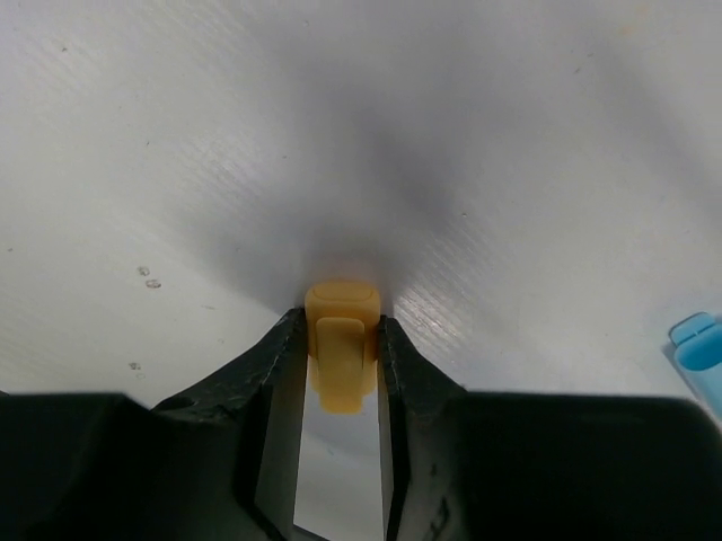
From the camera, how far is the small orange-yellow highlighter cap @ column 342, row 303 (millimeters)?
about 135mm
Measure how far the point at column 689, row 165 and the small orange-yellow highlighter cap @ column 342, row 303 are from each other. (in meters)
about 0.109m
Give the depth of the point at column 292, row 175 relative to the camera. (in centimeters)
about 12.6cm
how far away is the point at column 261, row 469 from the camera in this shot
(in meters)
about 0.076m
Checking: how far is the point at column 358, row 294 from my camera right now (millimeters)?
about 138mm
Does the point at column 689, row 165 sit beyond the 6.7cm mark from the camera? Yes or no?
yes
